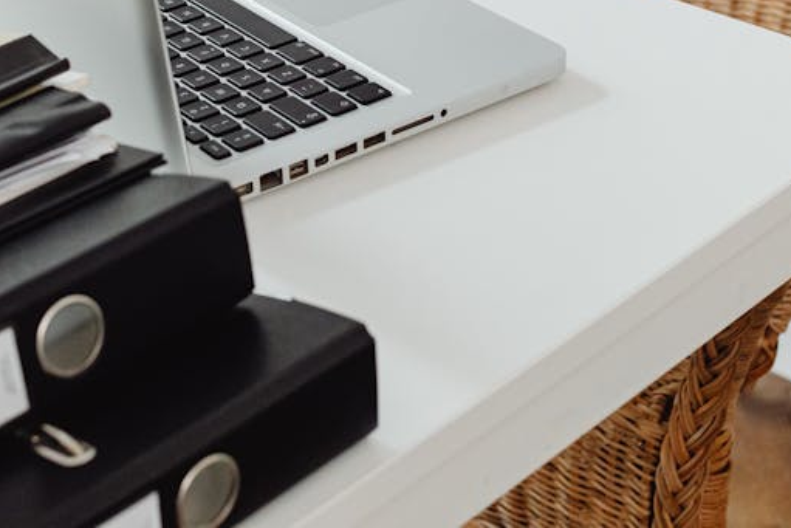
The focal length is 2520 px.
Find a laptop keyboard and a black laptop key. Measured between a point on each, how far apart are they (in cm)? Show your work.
Laptop keyboard: pixel (246, 70), depth ≈ 135.7 cm
Black laptop key: pixel (242, 19), depth ≈ 141.3 cm
Gap across the image ≈ 2.7 cm
Depth gap = 141.3 - 135.7 = 5.6 cm
Straight-line distance = √(gap across the image² + depth gap²) = √(2.7² + 5.6²) = 6.2 cm
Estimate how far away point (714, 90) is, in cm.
135.9
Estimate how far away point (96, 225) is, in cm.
109.8
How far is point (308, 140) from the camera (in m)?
1.290
